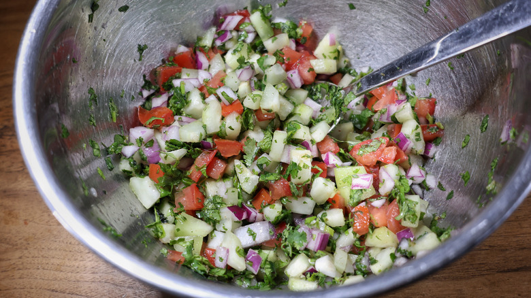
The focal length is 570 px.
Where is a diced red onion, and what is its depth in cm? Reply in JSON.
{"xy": [257, 233], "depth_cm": 27.1}
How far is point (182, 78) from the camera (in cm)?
30.9
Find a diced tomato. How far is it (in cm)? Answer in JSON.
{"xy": [369, 150], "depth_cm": 28.4}
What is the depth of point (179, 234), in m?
0.27
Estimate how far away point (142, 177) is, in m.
0.28
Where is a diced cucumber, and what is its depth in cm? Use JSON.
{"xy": [190, 226], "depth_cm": 27.1}
